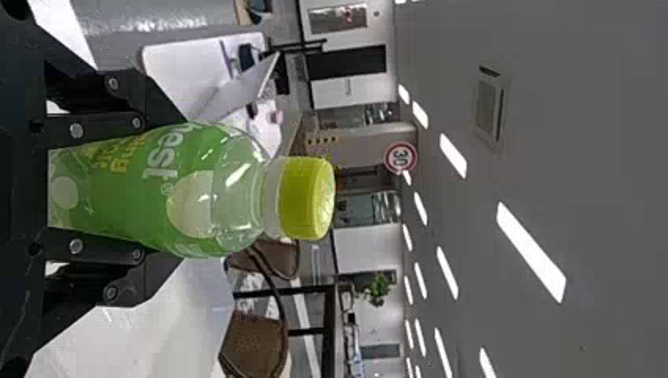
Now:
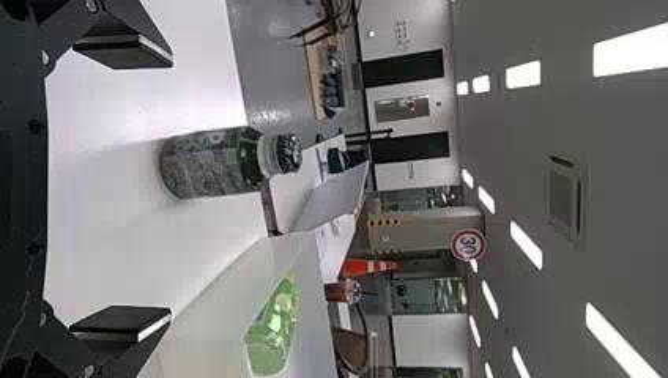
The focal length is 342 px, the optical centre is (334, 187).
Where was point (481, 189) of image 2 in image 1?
[415, 105]
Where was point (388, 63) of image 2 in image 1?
out of view
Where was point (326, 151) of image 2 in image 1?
[237, 47]
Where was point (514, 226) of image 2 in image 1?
[443, 137]
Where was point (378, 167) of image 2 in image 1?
[315, 84]
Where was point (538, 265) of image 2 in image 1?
[462, 173]
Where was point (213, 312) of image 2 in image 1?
out of view
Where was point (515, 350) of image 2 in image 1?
[439, 249]
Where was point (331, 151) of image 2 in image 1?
[243, 48]
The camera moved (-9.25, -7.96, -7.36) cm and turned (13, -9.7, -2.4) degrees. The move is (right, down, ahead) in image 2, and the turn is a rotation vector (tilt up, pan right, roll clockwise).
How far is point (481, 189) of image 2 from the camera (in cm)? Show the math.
In image 1: (415, 105)
Lens distortion: small
Corrected for the turn = (415, 105) rotated by (-13, 9.7, 2.4) degrees = (478, 187)
Parallax in x = 478 − 481 = -3 px, too small to triangulate
Estimated depth ≈ 727.8 cm
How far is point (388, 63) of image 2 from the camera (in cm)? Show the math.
In image 1: out of view, so can't triangulate
Estimated depth ≈ 919.1 cm
